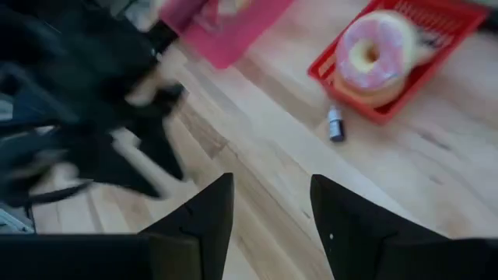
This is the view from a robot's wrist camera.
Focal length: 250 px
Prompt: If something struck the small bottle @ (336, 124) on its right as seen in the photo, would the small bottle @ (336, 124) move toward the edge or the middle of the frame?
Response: the middle

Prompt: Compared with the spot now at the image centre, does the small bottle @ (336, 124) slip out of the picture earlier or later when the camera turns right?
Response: later

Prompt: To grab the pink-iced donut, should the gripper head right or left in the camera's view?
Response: right

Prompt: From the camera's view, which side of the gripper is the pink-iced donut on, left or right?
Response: right

